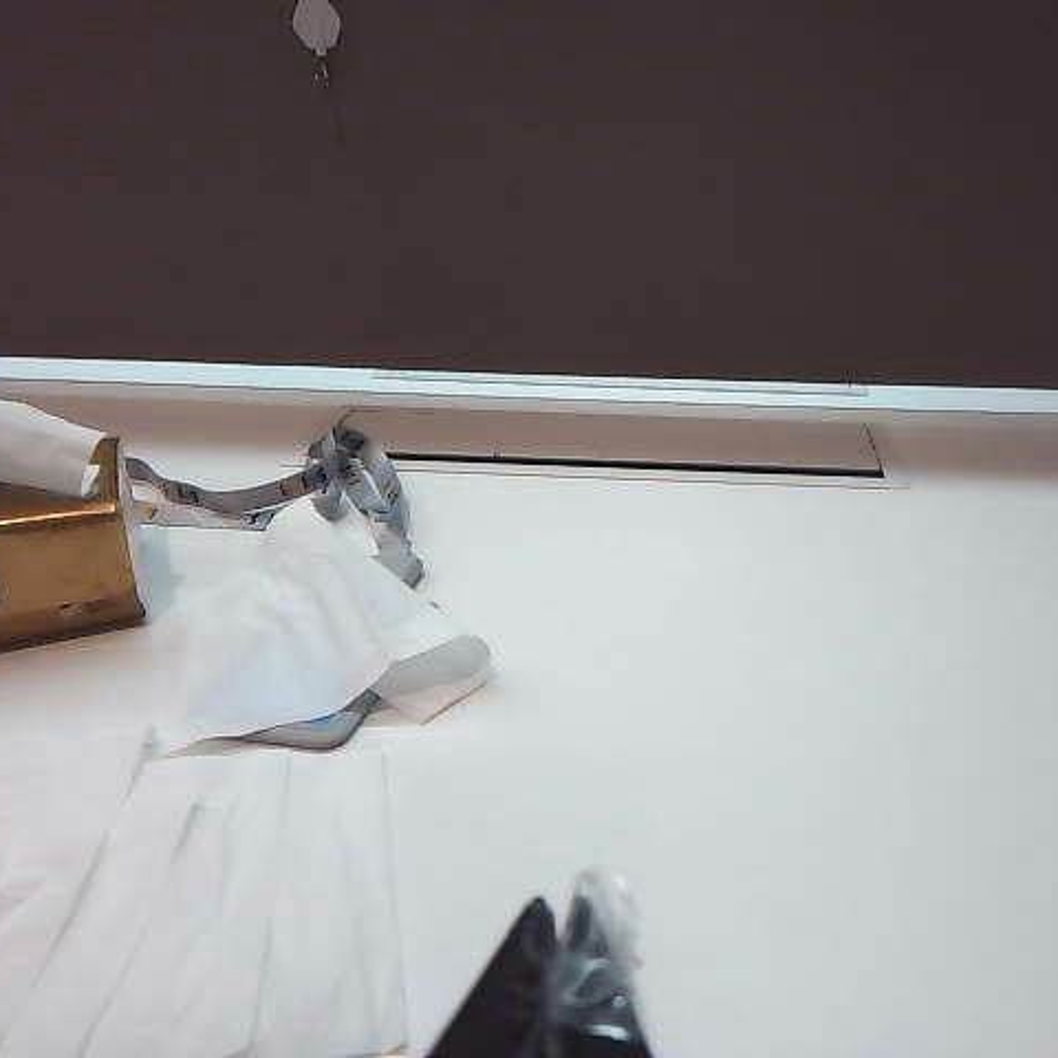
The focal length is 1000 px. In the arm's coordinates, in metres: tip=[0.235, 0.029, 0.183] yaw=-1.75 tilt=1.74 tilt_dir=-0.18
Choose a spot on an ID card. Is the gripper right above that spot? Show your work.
ID card: at (318, 726)
Going straight down, the gripper lands: below the picture
Offset right in the picture ≈ -0.128 m
Offset up in the picture ≈ 0.255 m
Picture right, in the arm's axes = (cos(yaw), sin(yaw)) = (cos(-1.75), sin(-1.75)) = (-0.178, -0.984)
Picture up, in the arm's axes = (-sin(yaw), cos(yaw)) = (0.984, -0.178)
Move = offset right × picture right + offset up × picture up = -0.128 × (-0.178, -0.984) + 0.255 × (0.984, -0.178) = (0.274, 0.081) m
Goal = tip + move = (0.235, 0.029) + (0.274, 0.081) = (0.509, 0.110) m
Length of the move = √(0.274² + 0.081²) = 0.286 m
Lined up (within 0.02 m)? 0.286 ≥ 0.02, so no
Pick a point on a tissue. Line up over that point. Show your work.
Tissue: at (305, 616)
Going straight down, the gripper lands: below the picture
Offset right in the picture ≈ -0.152 m
Offset up in the picture ≈ 0.318 m
Picture right, in the arm's axes = (cos(yaw), sin(yaw)) = (cos(-1.75), sin(-1.75)) = (-0.178, -0.984)
Picture up, in the arm's axes = (-sin(yaw), cos(yaw)) = (0.984, -0.178)
Move = offset right × picture right + offset up × picture up = -0.152 × (-0.178, -0.984) + 0.318 × (0.984, -0.178) = (0.340, 0.093) m
Goal = tip + move = (0.235, 0.029) + (0.340, 0.093) = (0.575, 0.122) m
Length of the move = √(0.340² + 0.093²) = 0.352 m
Lined up already (within 0.02 m)? 0.352 ≥ 0.02, so no
